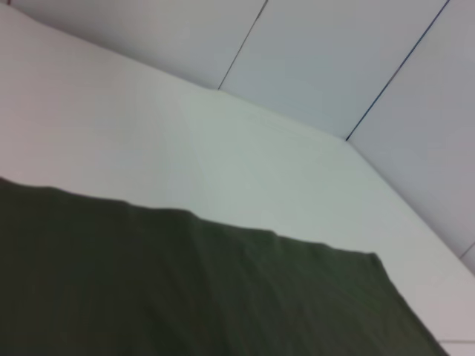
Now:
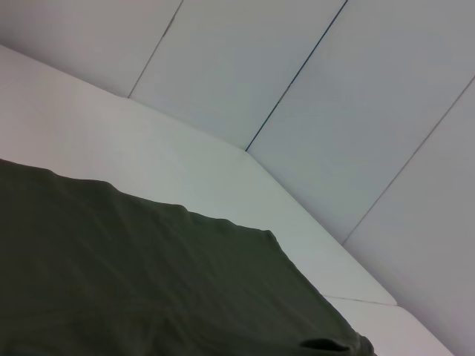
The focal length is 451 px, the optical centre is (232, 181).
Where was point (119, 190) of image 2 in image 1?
[200, 218]
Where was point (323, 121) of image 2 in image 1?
[442, 109]
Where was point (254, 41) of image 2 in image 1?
[360, 17]
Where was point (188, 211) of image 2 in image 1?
[279, 235]
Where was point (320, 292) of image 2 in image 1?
[436, 336]
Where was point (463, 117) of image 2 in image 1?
out of view
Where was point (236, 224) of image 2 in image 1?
[334, 248]
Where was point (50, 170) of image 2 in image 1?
[126, 202]
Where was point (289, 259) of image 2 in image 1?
[398, 290]
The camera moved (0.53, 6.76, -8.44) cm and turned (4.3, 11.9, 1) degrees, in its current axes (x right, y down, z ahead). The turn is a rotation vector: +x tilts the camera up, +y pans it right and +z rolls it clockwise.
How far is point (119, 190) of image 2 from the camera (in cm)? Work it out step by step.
Match in image 1: (200, 218)
Lens distortion: small
Corrected for the turn = (200, 218) rotated by (-4.3, -11.9, -1) degrees = (103, 256)
Parallax in y = 256 - 190 = 66 px
Pixels from centre = 256 - 181 = 75 px
Depth = (focal length * move down - pixels from centre * move ahead) / parallax = (451 * 6.76 - 75 * (-8.44)) / 66 = (3048.76 - (-633)) / 66 = 3681.76 / 66 = 55.8 cm
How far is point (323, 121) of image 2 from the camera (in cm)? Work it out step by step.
Match in image 1: (442, 109)
Lens distortion: small
Corrected for the turn = (442, 109) rotated by (-4.3, -11.9, -1) degrees = (334, 145)
Parallax in y = 145 - 121 = 24 px
Pixels from centre = 145 - 181 = -36 px
Depth = (focal length * move down - pixels from centre * move ahead) / parallax = (451 * 6.76 - (-36) * (-8.44)) / 24 = (3048.76 - 303.84) / 24 = 2744.92 / 24 = 114.4 cm
